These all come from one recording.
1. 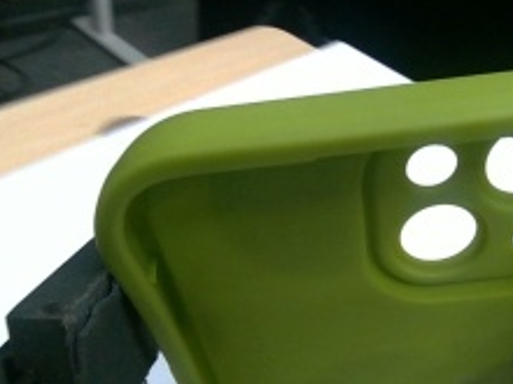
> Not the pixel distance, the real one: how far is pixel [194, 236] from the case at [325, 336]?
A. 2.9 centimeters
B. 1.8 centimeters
A
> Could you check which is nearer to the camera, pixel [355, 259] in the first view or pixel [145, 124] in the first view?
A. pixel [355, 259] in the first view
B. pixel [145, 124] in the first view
A
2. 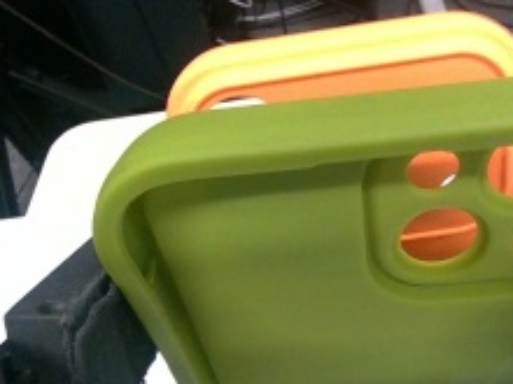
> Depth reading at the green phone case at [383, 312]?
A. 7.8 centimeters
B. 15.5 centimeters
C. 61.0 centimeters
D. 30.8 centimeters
A
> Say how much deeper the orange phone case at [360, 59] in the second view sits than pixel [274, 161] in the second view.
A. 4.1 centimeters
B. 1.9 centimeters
A
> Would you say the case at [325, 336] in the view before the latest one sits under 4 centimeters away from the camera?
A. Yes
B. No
B
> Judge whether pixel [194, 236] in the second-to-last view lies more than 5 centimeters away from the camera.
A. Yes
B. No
A
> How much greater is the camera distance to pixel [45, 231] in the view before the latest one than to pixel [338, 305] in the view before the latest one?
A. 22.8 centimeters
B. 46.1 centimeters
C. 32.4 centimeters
A
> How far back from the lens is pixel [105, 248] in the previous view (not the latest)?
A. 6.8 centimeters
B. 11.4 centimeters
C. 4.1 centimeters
A
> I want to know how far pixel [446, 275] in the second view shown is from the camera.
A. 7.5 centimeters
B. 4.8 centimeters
A
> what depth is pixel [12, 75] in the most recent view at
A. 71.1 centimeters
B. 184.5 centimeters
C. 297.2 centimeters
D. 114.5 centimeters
D
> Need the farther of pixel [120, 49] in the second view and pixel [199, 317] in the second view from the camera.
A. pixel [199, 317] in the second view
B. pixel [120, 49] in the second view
B
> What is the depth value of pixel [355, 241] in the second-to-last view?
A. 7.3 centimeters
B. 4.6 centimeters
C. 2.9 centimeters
A
